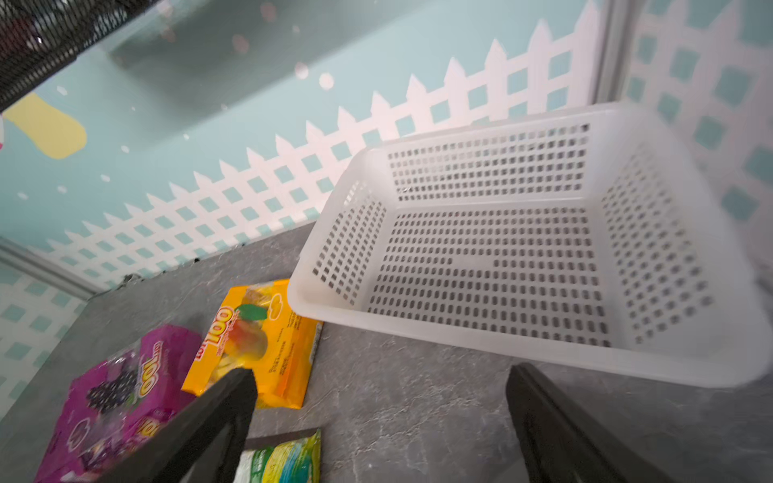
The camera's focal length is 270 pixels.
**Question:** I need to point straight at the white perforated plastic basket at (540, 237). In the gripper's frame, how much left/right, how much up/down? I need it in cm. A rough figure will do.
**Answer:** Go 20 centimeters to the right and 7 centimeters down.

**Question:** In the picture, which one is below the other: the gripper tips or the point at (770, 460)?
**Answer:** The point at (770, 460) appears below the gripper tips in the picture.

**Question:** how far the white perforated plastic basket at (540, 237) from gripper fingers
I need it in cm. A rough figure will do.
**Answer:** Around 32 centimeters to the white perforated plastic basket.

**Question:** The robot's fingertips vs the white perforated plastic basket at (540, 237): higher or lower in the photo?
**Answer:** The robot's fingertips are lower in the photo.

